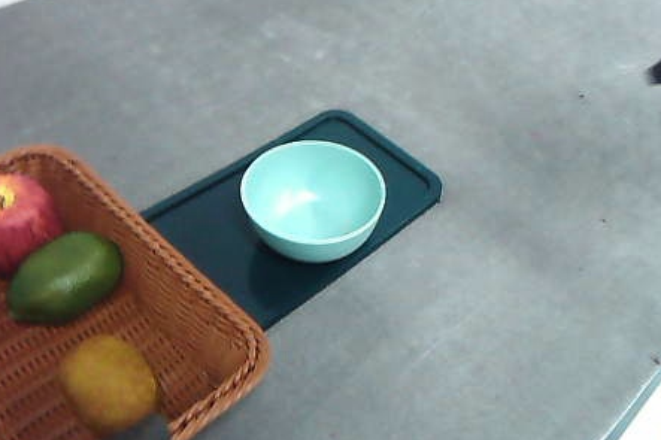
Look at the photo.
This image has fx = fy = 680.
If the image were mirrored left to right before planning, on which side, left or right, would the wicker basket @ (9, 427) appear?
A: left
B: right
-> B
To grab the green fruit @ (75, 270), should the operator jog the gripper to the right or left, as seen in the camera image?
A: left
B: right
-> A
